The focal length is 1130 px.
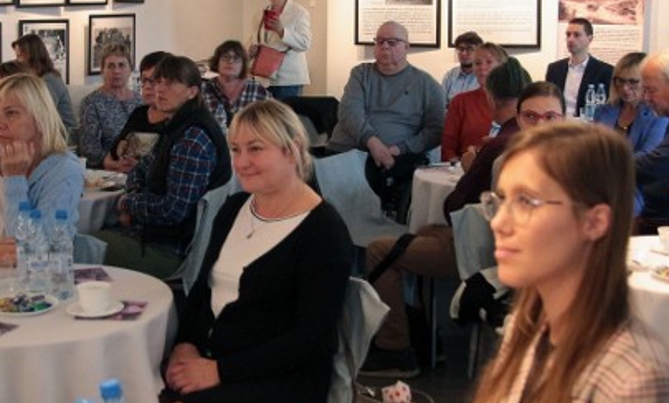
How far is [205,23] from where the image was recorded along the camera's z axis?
41.8 feet

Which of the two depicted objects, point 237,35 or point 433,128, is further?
point 237,35

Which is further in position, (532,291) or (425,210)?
(425,210)

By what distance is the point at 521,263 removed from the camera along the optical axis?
1.99 metres

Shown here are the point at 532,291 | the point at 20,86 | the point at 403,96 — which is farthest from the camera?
the point at 403,96

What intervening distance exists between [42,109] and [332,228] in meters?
1.63

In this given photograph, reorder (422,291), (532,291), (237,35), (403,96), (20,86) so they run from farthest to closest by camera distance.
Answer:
(237,35) → (403,96) → (422,291) → (20,86) → (532,291)

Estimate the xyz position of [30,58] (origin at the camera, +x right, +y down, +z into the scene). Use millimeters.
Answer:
(-2150, -1014, 7883)

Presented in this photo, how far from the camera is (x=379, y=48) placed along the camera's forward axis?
760 centimetres

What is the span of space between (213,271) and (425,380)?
226cm

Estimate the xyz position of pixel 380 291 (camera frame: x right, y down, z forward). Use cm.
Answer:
(22, 44, 556)

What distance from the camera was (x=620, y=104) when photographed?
678 cm

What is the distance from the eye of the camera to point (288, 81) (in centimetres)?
1081

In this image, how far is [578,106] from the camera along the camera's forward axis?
8.93 metres

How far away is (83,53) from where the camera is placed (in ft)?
35.6

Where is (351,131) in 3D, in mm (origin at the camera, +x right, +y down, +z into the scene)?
(105, -467, 7609)

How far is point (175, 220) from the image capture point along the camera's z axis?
5111 mm

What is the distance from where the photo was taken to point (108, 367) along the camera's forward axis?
3255 millimetres

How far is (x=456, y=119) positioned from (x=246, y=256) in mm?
4035

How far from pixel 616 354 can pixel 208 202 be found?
3.08 meters

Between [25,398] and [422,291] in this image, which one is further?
[422,291]

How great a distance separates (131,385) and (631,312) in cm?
179

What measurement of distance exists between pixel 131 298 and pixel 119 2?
26.6 ft
